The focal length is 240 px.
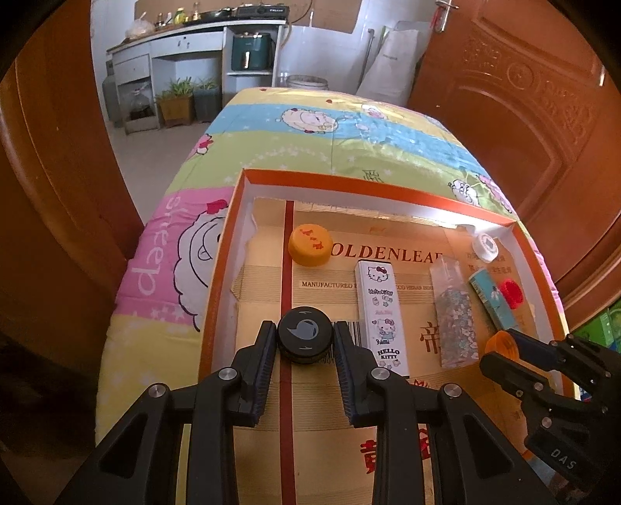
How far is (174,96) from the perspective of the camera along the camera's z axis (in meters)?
1.131

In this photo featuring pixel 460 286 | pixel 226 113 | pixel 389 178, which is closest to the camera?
pixel 460 286

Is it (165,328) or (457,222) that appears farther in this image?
(457,222)

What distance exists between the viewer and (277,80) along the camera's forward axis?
122.0cm

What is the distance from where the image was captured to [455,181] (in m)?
0.274

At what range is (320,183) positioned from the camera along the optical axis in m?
0.177

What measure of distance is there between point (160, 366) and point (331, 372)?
9.9cm

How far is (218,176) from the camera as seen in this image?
0.688 feet

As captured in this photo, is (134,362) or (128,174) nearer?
(134,362)

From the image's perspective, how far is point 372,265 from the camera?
15.4 centimetres

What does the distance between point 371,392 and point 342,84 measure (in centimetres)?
209.0

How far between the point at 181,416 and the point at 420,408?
79 millimetres

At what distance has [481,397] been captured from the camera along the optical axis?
0.116 m

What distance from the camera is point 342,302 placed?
0.149m

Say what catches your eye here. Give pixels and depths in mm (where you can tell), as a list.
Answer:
- cartoon sheep quilt (311, 132): 287 mm
- clear glitter-patterned box (456, 315)
- round black plastic cap (305, 339): 117 mm

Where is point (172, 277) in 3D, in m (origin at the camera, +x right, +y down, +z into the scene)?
(-0.091, 0.007, 0.144)

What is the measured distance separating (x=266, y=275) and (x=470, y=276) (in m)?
0.167

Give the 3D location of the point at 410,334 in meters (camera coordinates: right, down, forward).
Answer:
(0.068, 0.044, 0.142)
